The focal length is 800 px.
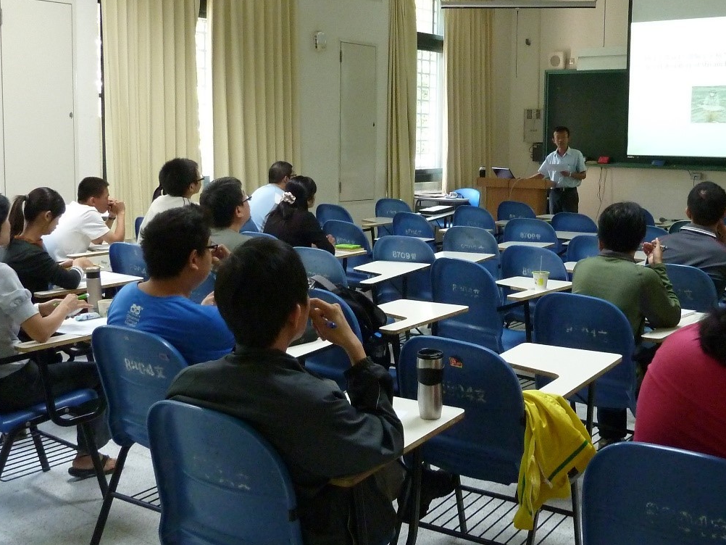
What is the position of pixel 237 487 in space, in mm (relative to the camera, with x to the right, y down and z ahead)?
(-279, 482, 1861)

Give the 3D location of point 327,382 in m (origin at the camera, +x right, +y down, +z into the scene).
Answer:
(-0.08, 0.25, 1.84)

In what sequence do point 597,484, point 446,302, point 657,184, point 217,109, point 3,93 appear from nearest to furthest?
point 597,484 → point 446,302 → point 3,93 → point 217,109 → point 657,184

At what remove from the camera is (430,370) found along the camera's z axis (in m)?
2.16

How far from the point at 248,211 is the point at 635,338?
2.02 m

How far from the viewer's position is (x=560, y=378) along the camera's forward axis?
252 centimetres

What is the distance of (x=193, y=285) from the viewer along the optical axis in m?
2.74

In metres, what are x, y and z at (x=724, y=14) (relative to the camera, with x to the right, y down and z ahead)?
(4.04, -2.88, 8.46)

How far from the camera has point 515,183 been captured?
29.6ft

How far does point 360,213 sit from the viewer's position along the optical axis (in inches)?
370

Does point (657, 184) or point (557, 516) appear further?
point (657, 184)

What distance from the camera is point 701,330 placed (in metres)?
1.70

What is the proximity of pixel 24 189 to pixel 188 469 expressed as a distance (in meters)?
5.16

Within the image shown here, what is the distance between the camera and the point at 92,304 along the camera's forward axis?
3.66 meters

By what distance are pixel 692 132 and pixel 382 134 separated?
12.0ft

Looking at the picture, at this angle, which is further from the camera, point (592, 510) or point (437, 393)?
point (437, 393)

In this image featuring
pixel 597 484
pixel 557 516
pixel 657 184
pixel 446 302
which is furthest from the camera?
pixel 657 184

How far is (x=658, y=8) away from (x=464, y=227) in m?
5.07

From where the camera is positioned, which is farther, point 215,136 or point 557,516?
point 215,136

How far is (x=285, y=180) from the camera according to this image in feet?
20.0

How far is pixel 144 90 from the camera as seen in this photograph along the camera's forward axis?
7.10 metres

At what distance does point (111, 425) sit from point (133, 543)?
50cm

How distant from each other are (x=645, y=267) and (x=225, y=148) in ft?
17.6
